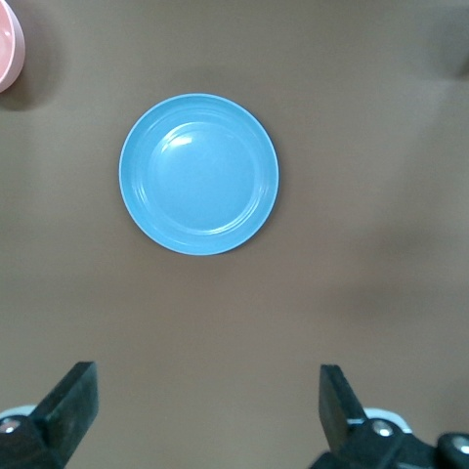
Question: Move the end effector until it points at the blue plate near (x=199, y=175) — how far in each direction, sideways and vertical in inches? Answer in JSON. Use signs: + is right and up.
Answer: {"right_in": -1.3, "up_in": 3.9}

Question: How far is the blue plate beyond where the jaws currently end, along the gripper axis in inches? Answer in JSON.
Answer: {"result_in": 13.2}

